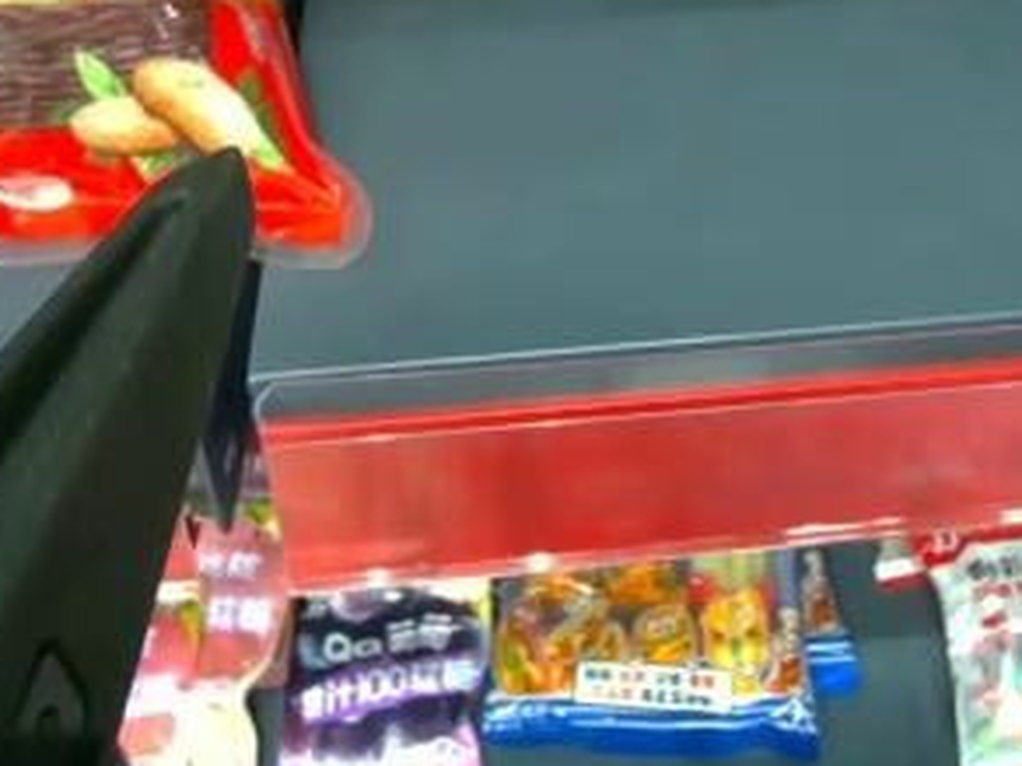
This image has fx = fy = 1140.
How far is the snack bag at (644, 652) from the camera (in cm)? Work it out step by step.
Physical size ≈ 14.6 cm
Edges: (500, 649), (804, 656)
Size in the image = √((804 - 500)² + (656 - 649)²) = 304 px
Distance from the camera = focal length · physical size / size in the image = 1140 · 14.6 / 304 = 54.8 cm
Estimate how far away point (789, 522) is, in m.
0.24
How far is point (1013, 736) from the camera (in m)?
0.52
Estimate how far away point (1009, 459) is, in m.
0.24
